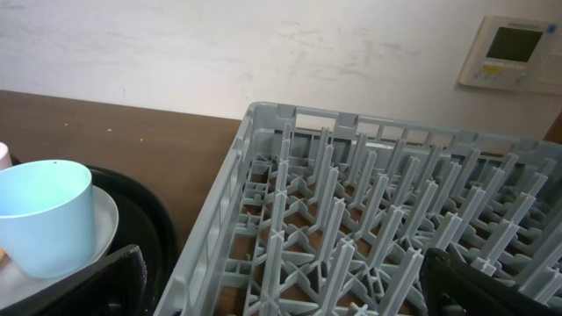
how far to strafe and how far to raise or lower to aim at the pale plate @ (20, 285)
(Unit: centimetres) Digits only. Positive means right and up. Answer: (-22.2, -13.0)
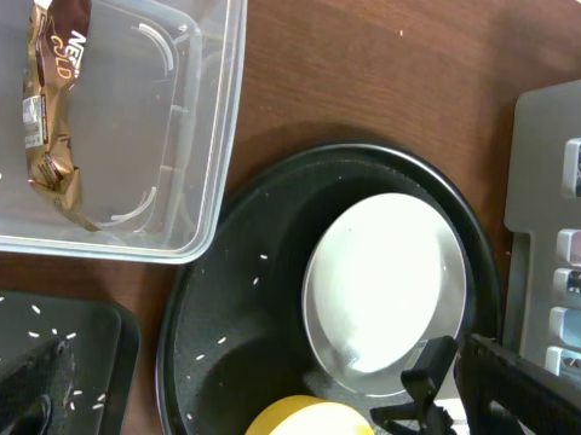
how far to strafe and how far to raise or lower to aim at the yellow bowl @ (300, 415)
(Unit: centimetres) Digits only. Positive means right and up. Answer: (2.5, -19.0)
